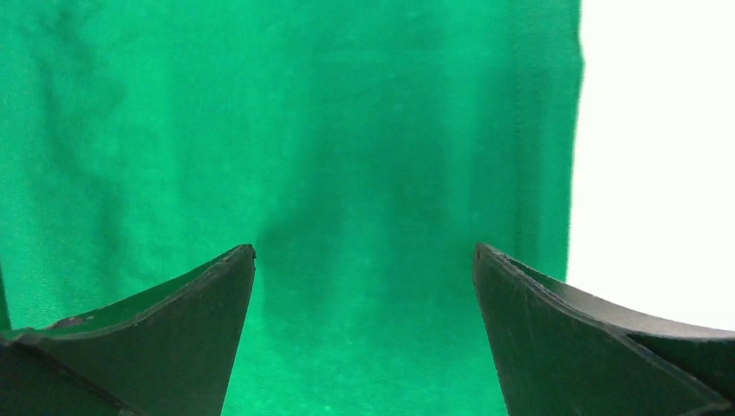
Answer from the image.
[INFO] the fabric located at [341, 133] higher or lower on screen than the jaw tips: higher
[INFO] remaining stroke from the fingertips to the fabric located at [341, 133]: 0.038 meters
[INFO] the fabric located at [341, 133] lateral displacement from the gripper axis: 0.009 meters left
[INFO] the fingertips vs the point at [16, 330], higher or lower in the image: higher
